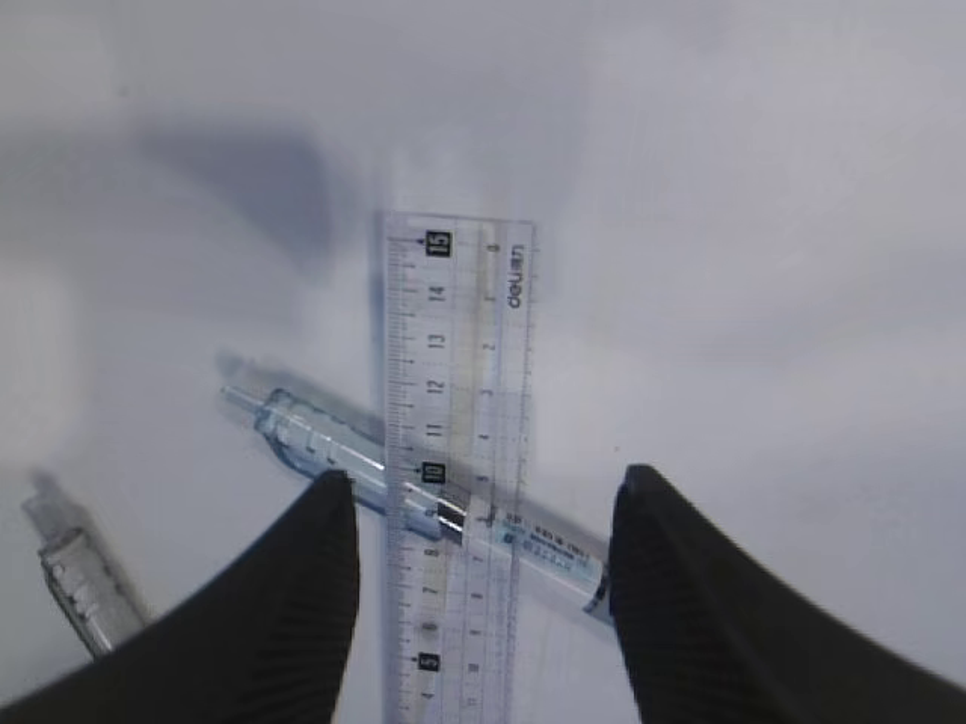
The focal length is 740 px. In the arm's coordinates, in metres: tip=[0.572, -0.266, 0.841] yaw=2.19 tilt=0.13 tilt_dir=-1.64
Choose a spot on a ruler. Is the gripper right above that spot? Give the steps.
Ruler: at (458, 272)
Going straight down, the gripper lands at: (493, 394)
Offset right in the image ≈ -0.007 m
Offset up in the image ≈ 0.027 m
Image right, in the arm's axes = (cos(yaw), sin(yaw)) = (cos(2.19), sin(2.19)) = (-0.580, 0.814)
Image up, in the arm's axes = (-sin(yaw), cos(yaw)) = (-0.814, -0.580)
Move = offset right * image right + offset up * image up = -0.007 * (-0.580, 0.814) + 0.027 * (-0.814, -0.580) = (-0.018, -0.021) m
Goal = tip + move = (0.572, -0.266) + (-0.018, -0.021) = (0.554, -0.287) m
Length of the move = sqrt((-0.018)^2 + (-0.021)^2) = 0.028 m
Lined up (within 0.02 m)? 0.028 >= 0.02, so no
